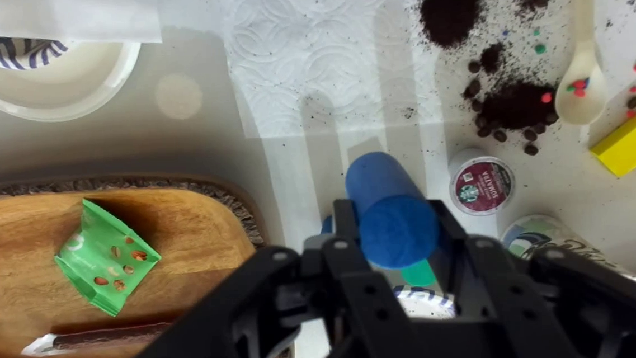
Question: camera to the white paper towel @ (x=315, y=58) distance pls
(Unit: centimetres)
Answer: 34.2 cm

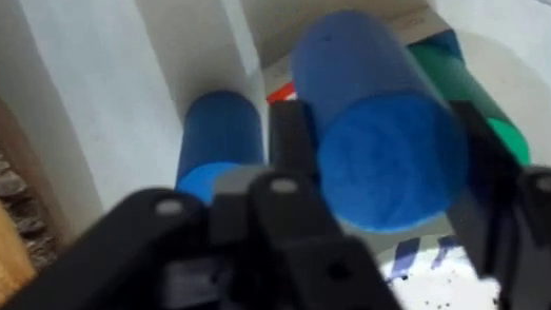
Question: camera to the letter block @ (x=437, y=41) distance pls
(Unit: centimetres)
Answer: 24.8 cm

